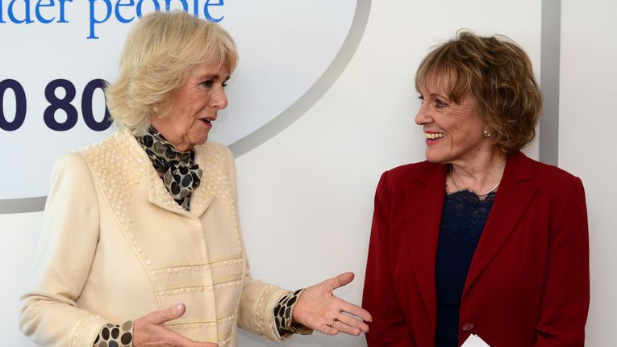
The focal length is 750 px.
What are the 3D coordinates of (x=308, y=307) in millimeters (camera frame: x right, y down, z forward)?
(0, 415, 2305)

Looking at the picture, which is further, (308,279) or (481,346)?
(308,279)

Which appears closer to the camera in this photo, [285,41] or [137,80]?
[137,80]

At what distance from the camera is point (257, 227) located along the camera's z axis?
9.13ft

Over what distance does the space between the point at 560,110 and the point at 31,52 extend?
1.94 meters

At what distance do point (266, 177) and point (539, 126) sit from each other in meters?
1.05

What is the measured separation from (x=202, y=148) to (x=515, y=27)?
127cm

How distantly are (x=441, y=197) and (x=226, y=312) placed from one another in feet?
2.63

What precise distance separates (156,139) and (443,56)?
96cm

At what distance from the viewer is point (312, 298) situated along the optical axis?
7.60ft

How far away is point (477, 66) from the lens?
240 cm

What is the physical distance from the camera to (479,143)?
8.06ft

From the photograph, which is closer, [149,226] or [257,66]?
[149,226]

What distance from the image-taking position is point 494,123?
241 centimetres

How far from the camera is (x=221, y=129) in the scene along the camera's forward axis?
273cm

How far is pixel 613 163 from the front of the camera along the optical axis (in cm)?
280

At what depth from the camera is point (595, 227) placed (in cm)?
281

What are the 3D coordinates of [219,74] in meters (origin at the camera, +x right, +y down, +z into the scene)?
(-0.27, -0.30, 2.28)

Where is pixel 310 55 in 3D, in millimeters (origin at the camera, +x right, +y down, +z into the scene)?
(6, -432, 2725)

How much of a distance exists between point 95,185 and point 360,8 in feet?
3.95

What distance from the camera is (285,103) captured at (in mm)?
2736
